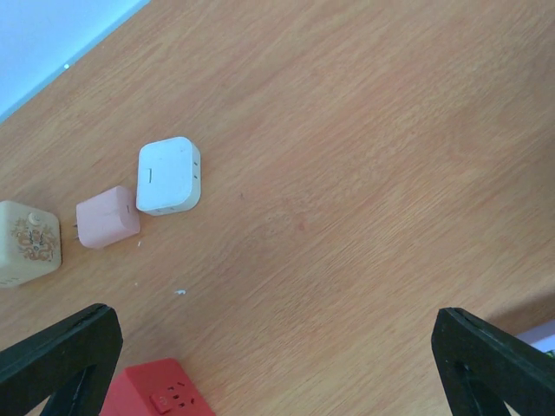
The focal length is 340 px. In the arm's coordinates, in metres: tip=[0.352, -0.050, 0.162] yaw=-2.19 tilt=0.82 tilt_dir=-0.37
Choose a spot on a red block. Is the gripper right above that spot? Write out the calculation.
Red block: at (155, 394)
Spot straight below the gripper: (333, 324)
Error right in the picture ≈ -0.103 m
Error up in the picture ≈ -0.042 m
Picture right, in the arm's axes = (cos(yaw), sin(yaw)) = (cos(-2.19), sin(-2.19)) = (-0.580, -0.814)
Picture up, in the arm's axes = (-sin(yaw), cos(yaw)) = (0.814, -0.580)
Move = error right × picture right + error up × picture up = -0.103 × (-0.580, -0.814) + (-0.042) × (0.814, -0.580) = (0.026, 0.108) m
New position = tip + move = (0.352, -0.050) + (0.026, 0.108) = (0.378, 0.058) m
Length of the move = √(0.026² + 0.108²) = 0.111 m
Lined up (within 0.02 m)? 0.111 ≥ 0.02, so no
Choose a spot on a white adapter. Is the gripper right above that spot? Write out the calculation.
White adapter: at (169, 176)
Spot straight below the gripper: (333, 324)
Error right in the picture ≈ -0.130 m
Error up in the picture ≈ 0.117 m
Picture right, in the arm's axes = (cos(yaw), sin(yaw)) = (cos(-2.19), sin(-2.19)) = (-0.580, -0.814)
Picture up, in the arm's axes = (-sin(yaw), cos(yaw)) = (0.814, -0.580)
Move = error right × picture right + error up × picture up = -0.130 × (-0.580, -0.814) + 0.117 × (0.814, -0.580) = (0.171, 0.038) m
New position = tip + move = (0.352, -0.050) + (0.171, 0.038) = (0.523, -0.012) m
Length of the move = √(0.171² + 0.038²) = 0.175 m
Lined up (within 0.02 m)? 0.175 ≥ 0.02, so no
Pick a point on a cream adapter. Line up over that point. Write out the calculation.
Cream adapter: at (28, 242)
Spot straight below the gripper: (333, 324)
Error right in the picture ≈ -0.246 m
Error up in the picture ≈ 0.061 m
Picture right, in the arm's axes = (cos(yaw), sin(yaw)) = (cos(-2.19), sin(-2.19)) = (-0.580, -0.814)
Picture up, in the arm's axes = (-sin(yaw), cos(yaw)) = (0.814, -0.580)
Move = error right × picture right + error up × picture up = -0.246 × (-0.580, -0.814) + 0.061 × (0.814, -0.580) = (0.192, 0.165) m
New position = tip + move = (0.352, -0.050) + (0.192, 0.165) = (0.544, 0.115) m
Length of the move = √(0.192² + 0.165²) = 0.253 m
Lined up already (within 0.02 m)? 0.253 ≥ 0.02, so no
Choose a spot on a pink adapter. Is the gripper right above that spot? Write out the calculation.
Pink adapter: at (107, 217)
Spot straight below the gripper: (333, 324)
Error right in the picture ≈ -0.177 m
Error up in the picture ≈ 0.081 m
Picture right, in the arm's axes = (cos(yaw), sin(yaw)) = (cos(-2.19), sin(-2.19)) = (-0.580, -0.814)
Picture up, in the arm's axes = (-sin(yaw), cos(yaw)) = (0.814, -0.580)
Move = error right × picture right + error up × picture up = -0.177 × (-0.580, -0.814) + 0.081 × (0.814, -0.580) = (0.169, 0.097) m
New position = tip + move = (0.352, -0.050) + (0.169, 0.097) = (0.521, 0.047) m
Length of the move = √(0.169² + 0.097²) = 0.195 m
Lined up (within 0.02 m)? 0.195 ≥ 0.02, so no
